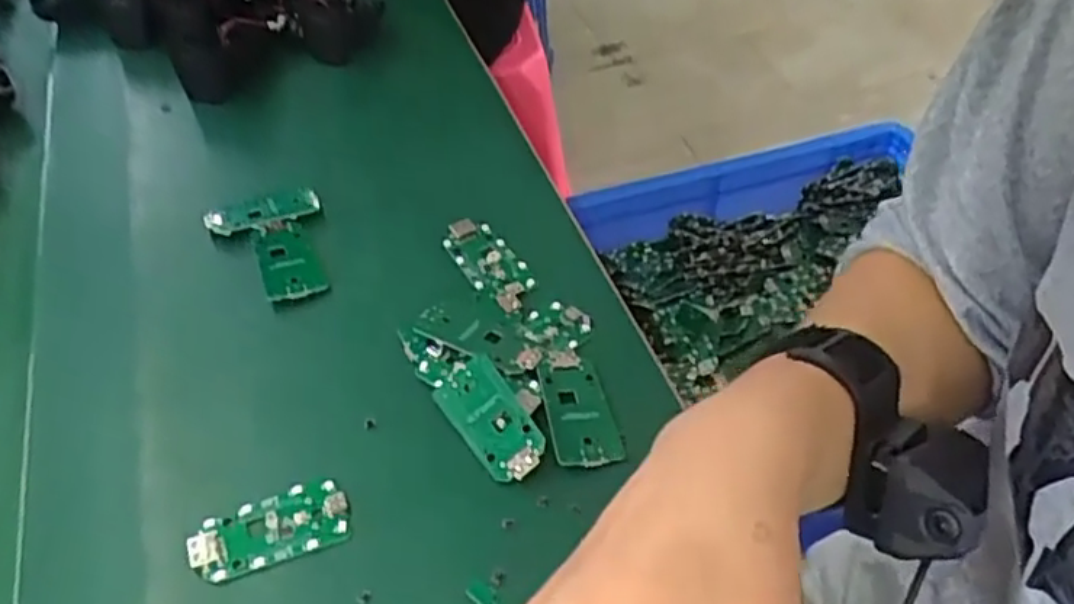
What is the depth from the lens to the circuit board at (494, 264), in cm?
46.1
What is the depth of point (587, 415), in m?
0.392
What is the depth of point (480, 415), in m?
0.394
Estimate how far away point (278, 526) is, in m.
0.351
